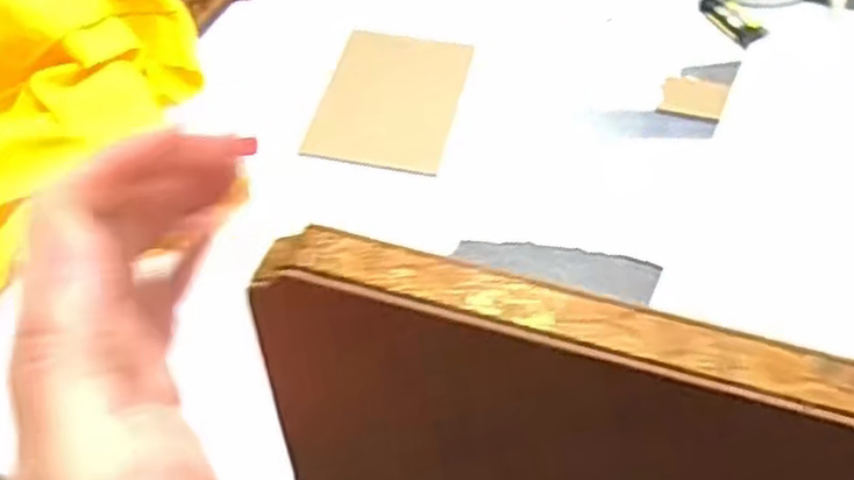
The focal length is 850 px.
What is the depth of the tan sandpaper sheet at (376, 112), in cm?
59.8
